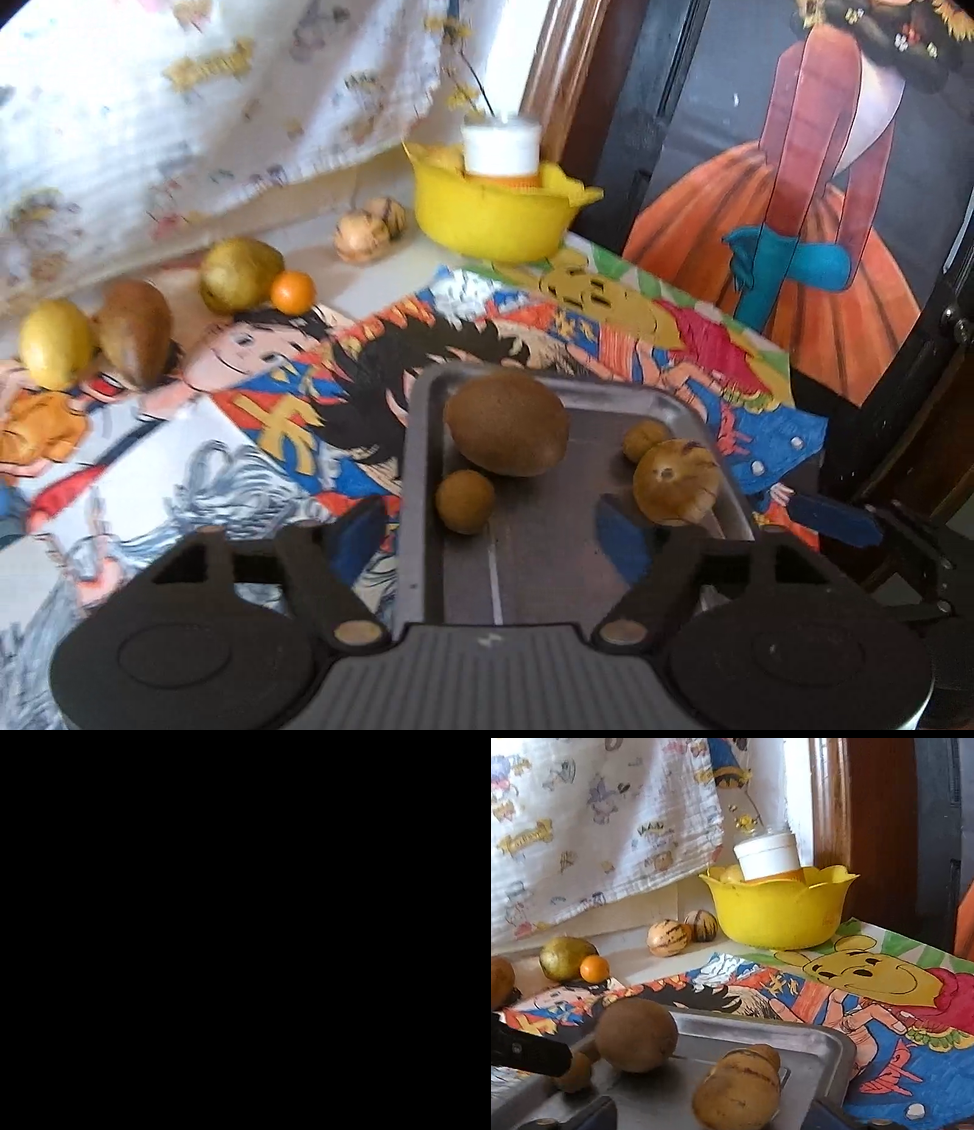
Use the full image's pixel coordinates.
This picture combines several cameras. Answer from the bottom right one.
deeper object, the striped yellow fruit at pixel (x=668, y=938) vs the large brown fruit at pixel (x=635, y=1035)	The striped yellow fruit.
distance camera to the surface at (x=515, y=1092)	215 mm.
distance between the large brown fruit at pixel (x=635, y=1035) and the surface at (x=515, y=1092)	94 mm.
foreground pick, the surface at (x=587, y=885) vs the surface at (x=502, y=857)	The surface at (x=502, y=857).
